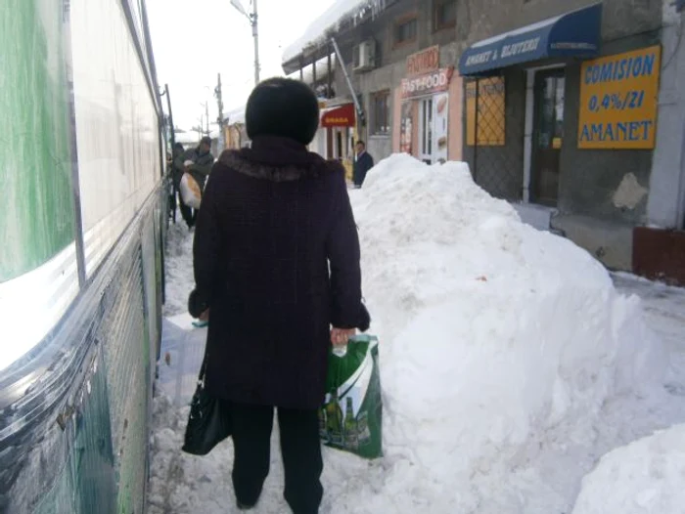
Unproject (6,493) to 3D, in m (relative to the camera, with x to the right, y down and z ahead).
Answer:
(-0.35, 0.24, 0.64)

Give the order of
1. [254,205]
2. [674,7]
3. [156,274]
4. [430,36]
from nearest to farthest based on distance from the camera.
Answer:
1. [254,205]
2. [156,274]
3. [674,7]
4. [430,36]

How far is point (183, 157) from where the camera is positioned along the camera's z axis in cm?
1250

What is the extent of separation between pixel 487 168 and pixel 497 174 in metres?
0.33

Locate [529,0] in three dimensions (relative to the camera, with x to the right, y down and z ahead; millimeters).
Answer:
(2892, -3964, 9594)

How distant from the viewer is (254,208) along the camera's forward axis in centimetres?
219

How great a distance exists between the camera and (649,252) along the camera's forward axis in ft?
23.3

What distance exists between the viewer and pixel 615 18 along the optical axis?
25.0 ft

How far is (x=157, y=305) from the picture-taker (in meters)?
4.14

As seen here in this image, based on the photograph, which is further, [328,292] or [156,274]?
[156,274]

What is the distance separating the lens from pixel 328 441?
101 inches

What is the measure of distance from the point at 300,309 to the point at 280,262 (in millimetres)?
182

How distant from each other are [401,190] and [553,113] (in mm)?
5677

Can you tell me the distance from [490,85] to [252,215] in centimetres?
976

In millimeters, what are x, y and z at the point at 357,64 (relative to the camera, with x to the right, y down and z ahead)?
(427, -5408, 17484)

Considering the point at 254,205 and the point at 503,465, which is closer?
the point at 254,205

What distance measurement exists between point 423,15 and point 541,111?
515 centimetres

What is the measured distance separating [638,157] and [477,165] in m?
4.50

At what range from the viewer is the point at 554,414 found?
3.36m

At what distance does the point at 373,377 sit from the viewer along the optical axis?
2.50 m

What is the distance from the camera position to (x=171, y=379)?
4.16 metres

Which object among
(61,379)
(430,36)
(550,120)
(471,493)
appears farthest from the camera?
(430,36)

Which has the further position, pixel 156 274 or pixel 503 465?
pixel 156 274
